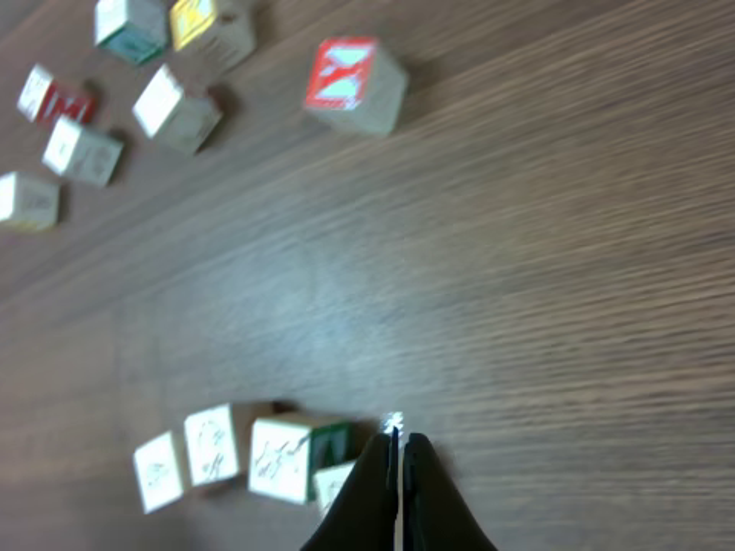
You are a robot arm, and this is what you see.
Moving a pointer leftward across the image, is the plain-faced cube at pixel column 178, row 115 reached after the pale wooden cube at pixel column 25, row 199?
no
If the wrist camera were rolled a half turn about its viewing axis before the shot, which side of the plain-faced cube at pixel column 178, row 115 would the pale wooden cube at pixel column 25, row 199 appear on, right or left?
right
